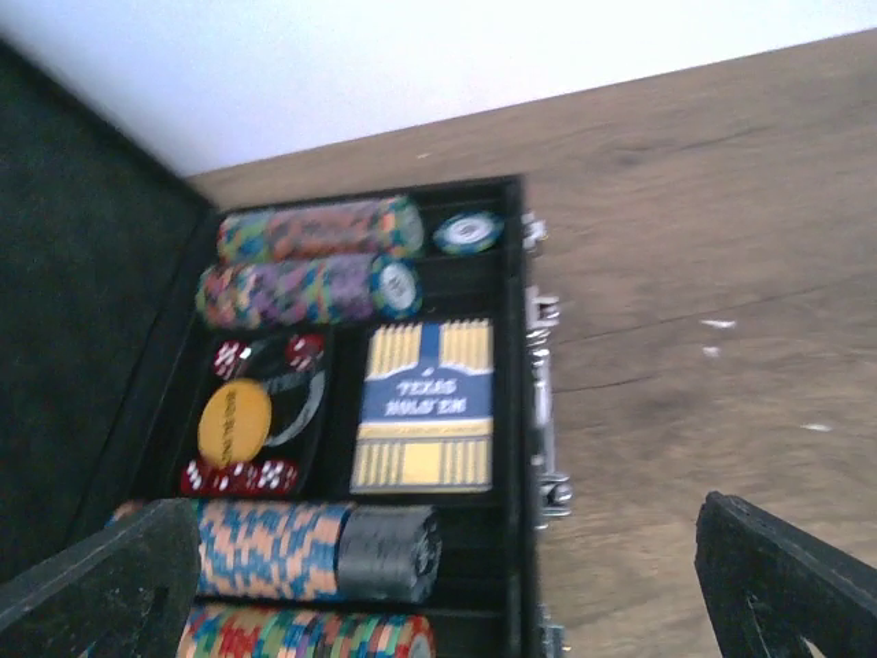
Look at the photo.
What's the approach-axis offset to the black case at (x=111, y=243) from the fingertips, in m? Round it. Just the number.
0.23
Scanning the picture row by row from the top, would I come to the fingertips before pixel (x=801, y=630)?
yes
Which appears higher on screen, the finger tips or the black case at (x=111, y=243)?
the black case at (x=111, y=243)
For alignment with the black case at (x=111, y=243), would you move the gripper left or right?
left
